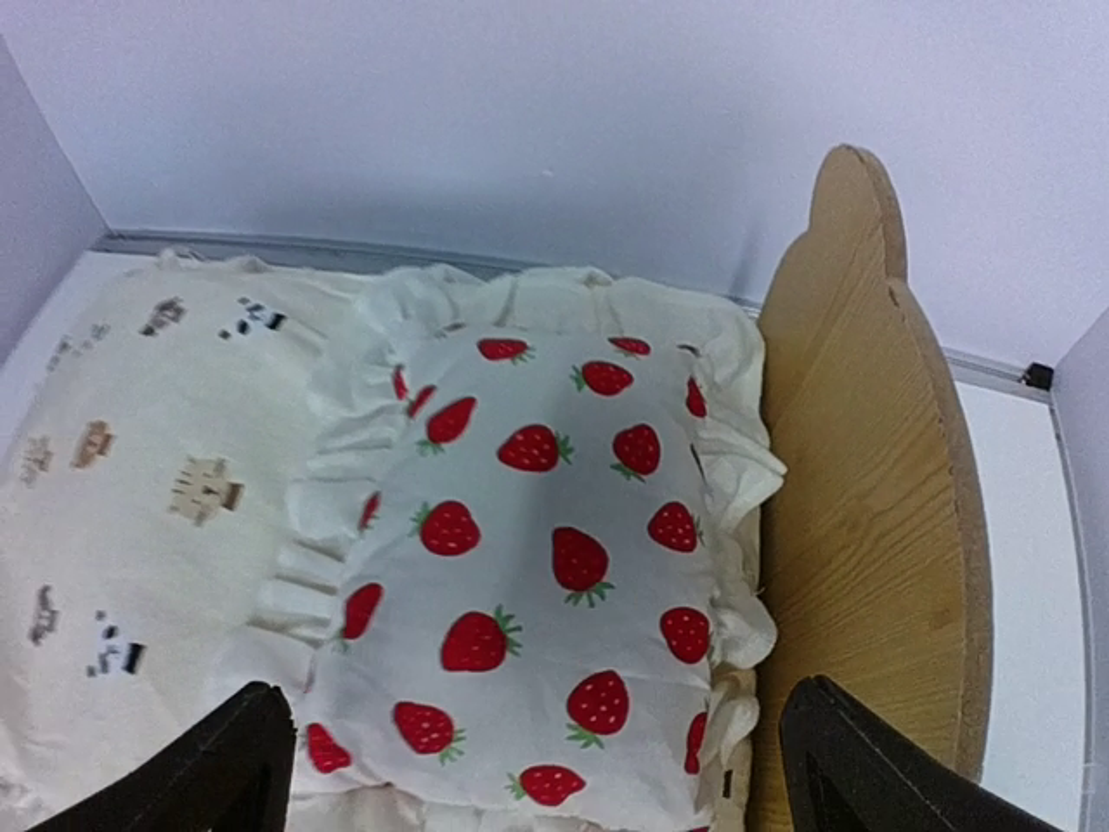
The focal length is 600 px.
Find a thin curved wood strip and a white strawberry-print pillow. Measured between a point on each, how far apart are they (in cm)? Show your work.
Thin curved wood strip: pixel (875, 564), depth ~ 15.1 cm
White strawberry-print pillow: pixel (513, 657), depth ~ 14.3 cm
Offset in the image plane ~ 10.6 cm
Depth offset = 15.1 - 14.3 = 0.8 cm
Total distance = sqrt(offset in the image plane**2 + depth offset**2) = sqrt(10.6**2 + 0.8**2) = 10.6 cm
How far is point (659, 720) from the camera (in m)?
0.140
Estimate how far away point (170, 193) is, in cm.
56.6
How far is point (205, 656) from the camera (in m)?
0.181
